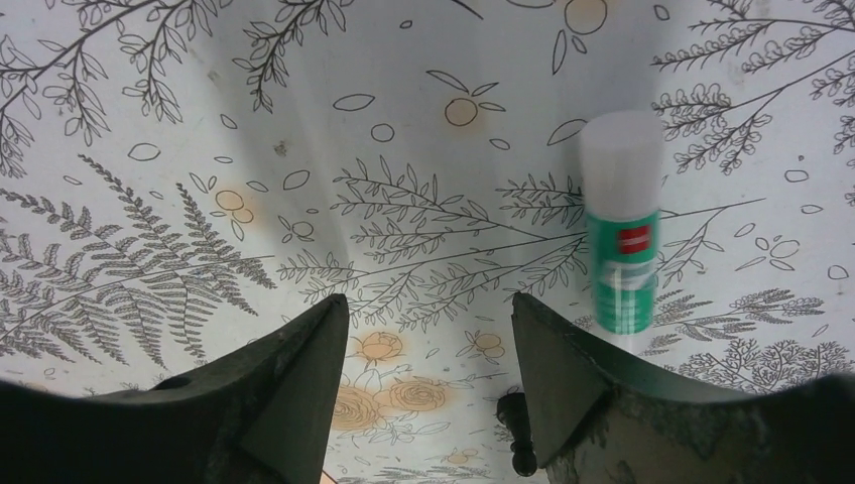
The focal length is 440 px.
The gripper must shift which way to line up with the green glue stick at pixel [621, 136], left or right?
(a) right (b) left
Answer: (a) right
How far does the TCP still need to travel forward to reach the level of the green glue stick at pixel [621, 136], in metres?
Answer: 0.016 m
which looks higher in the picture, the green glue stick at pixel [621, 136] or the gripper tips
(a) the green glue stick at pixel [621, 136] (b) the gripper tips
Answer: (a) the green glue stick at pixel [621, 136]
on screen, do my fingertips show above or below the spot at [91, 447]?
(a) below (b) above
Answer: (b) above
